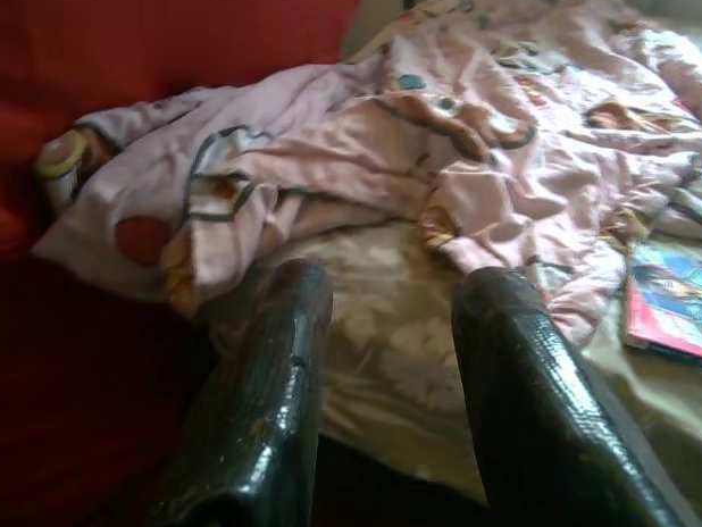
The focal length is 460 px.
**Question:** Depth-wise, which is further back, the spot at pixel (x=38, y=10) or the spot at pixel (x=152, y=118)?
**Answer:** The spot at pixel (x=152, y=118), I'd say.

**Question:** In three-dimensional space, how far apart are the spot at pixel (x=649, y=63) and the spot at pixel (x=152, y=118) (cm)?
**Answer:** 97.6 cm

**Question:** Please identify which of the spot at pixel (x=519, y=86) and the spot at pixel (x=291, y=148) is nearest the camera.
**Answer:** Closer: the spot at pixel (x=291, y=148)

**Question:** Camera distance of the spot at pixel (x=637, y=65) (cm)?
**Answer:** Close to 93.2 cm.

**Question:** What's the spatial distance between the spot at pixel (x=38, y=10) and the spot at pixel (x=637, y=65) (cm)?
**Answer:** Best guess: 103.5 cm.

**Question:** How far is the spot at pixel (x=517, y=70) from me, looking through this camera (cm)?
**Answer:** It's roughly 93.9 cm from the lens.

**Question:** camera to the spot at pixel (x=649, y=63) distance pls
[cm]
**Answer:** I'd say 94.1 cm.

